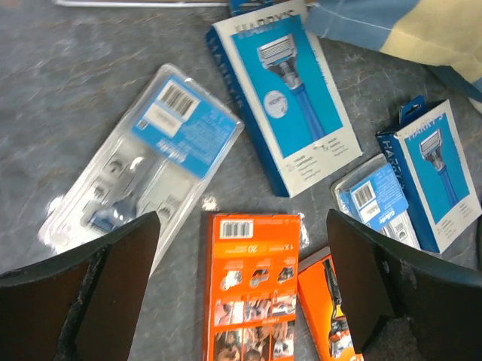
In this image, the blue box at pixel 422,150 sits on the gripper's right.
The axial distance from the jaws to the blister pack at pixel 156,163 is 116 millimeters.
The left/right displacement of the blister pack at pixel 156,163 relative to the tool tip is 85 millimeters to the left.
